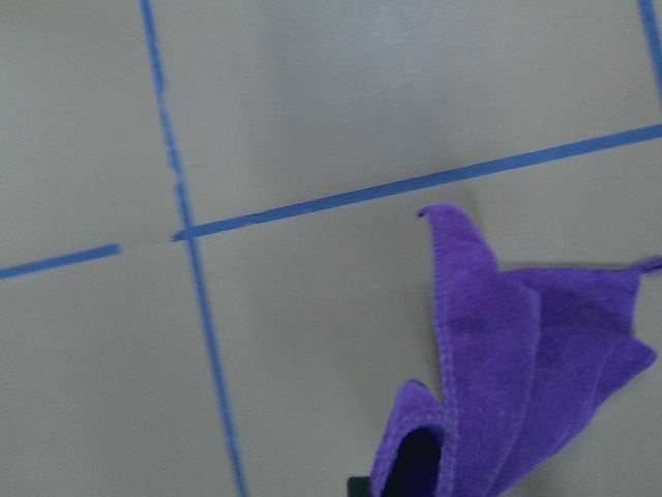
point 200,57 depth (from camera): 17 inches
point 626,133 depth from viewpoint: 14 inches
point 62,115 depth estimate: 18 inches
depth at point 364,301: 16 inches
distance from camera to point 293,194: 16 inches
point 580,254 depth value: 14 inches
